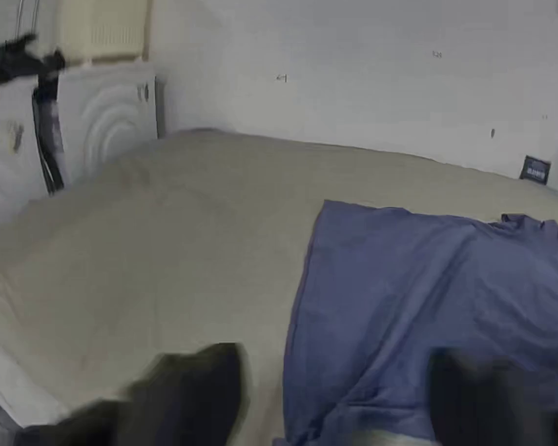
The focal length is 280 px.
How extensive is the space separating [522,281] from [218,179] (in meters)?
0.682

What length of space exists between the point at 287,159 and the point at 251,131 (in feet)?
1.652

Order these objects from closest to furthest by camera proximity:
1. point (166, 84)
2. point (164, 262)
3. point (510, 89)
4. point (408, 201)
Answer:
point (164, 262) → point (408, 201) → point (510, 89) → point (166, 84)

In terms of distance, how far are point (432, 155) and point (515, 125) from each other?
1.481 feet

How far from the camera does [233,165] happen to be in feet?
2.549

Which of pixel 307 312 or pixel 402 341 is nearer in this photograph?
pixel 402 341

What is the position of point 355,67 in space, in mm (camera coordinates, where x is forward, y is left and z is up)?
(1014, -291, 660)

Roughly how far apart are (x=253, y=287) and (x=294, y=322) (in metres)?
0.084

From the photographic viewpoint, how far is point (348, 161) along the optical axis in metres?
0.891

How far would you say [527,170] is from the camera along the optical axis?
3.118 feet

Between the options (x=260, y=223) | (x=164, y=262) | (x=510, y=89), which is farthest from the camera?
(x=510, y=89)

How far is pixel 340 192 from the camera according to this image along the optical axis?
633 millimetres

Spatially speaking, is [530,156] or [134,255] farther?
[530,156]

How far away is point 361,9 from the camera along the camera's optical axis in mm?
891

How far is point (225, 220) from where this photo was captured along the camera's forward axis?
20.19 inches

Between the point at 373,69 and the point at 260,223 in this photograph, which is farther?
the point at 373,69

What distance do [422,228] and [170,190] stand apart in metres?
0.559

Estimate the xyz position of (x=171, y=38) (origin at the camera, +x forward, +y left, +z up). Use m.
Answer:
(1.152, 0.588, 0.911)

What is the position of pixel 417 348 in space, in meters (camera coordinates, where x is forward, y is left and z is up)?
(0.263, -0.151, -0.143)

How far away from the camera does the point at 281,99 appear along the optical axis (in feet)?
3.820

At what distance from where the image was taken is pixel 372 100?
1.057m

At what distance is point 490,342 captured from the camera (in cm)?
25.1

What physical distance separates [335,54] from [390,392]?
3.893 feet
